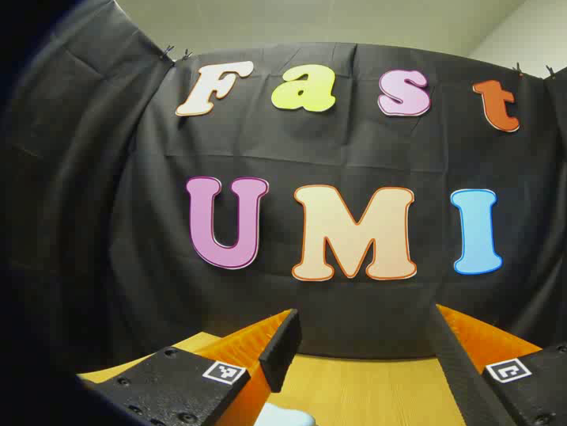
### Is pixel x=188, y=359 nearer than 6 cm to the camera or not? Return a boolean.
false

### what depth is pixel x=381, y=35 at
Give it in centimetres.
about 167.2 cm

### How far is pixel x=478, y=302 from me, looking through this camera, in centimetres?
about 53.7 cm

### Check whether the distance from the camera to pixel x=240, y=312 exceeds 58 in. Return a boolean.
false

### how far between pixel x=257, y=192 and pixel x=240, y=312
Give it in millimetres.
about 425 mm

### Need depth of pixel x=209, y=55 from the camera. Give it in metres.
about 0.949 m

